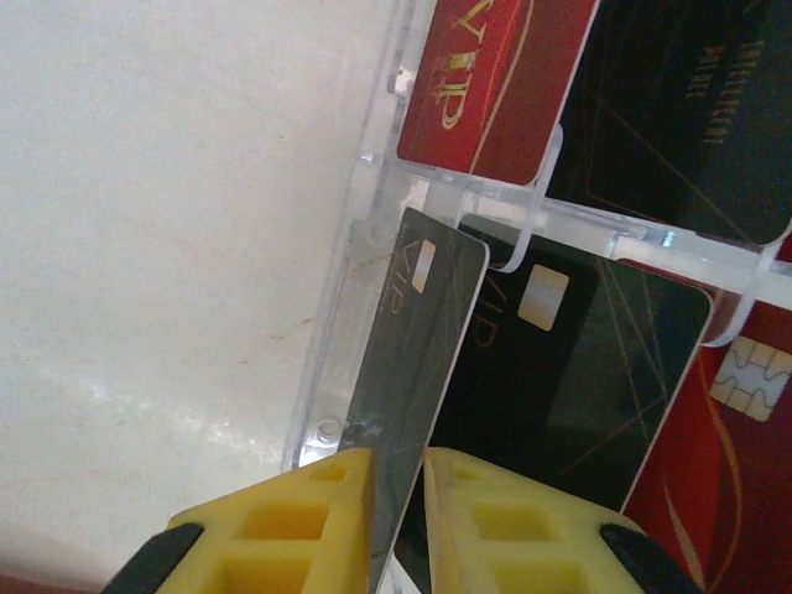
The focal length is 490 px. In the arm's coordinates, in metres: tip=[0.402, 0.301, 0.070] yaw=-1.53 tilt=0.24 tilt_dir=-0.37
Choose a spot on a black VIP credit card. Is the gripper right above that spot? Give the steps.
Black VIP credit card: at (677, 116)
Spot straight below the gripper: (394, 437)
Error right in the picture ≈ 0.045 m
Error up in the picture ≈ 0.064 m
Picture right, in the arm's axes = (cos(yaw), sin(yaw)) = (cos(-1.53), sin(-1.53)) = (0.041, -0.999)
Picture up, in the arm's axes = (-sin(yaw), cos(yaw)) = (0.999, 0.041)
Move = error right · picture right + error up · picture up = 0.045 · (0.041, -0.999) + 0.064 · (0.999, 0.041) = (0.066, -0.042) m
Goal = tip + move = (0.402, 0.301) + (0.066, -0.042) = (0.468, 0.259) m
Length of the move = √(0.066² + (-0.042)²) = 0.078 m
Lined up (within 0.02 m)? 0.078 ≥ 0.02, so no
